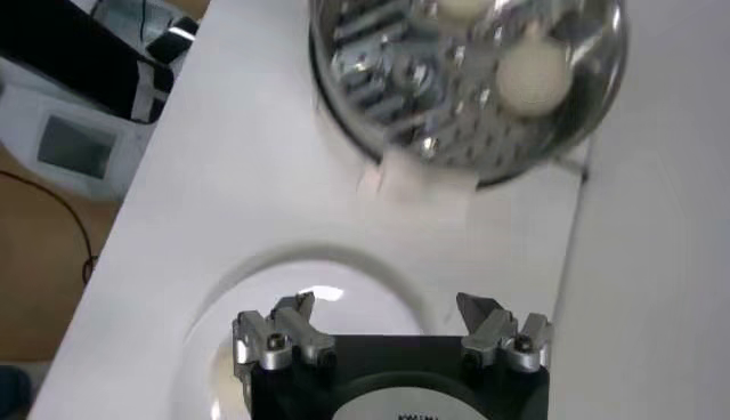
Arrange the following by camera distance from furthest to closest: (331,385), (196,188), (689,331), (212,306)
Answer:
1. (196,188)
2. (212,306)
3. (689,331)
4. (331,385)

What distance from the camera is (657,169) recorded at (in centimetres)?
45.6

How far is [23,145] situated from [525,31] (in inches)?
46.66

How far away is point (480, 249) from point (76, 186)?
1018 mm

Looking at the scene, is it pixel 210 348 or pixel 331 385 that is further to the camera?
pixel 210 348

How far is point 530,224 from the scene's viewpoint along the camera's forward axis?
1.751 feet

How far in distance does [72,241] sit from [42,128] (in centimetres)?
40.3

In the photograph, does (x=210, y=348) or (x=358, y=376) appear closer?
(x=358, y=376)

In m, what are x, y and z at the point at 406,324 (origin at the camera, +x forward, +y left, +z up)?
(0.478, -0.047, -0.139)

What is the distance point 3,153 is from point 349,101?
4.539ft

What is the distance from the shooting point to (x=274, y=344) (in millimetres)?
149

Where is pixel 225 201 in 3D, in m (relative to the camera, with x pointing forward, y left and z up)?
(0.488, 0.186, 0.017)

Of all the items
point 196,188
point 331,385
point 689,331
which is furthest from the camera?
point 196,188

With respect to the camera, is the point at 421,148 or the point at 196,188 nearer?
the point at 421,148

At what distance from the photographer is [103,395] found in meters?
0.437

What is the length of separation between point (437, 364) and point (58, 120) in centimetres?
120.2

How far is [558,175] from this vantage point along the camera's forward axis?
1.803ft

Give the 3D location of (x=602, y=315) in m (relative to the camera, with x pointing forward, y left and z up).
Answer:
(0.467, -0.291, -0.126)

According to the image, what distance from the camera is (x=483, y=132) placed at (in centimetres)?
39.2

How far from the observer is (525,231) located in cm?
53.1

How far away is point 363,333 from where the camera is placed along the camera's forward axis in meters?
0.477

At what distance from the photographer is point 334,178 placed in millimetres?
510

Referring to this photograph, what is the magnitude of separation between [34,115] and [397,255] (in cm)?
105.0
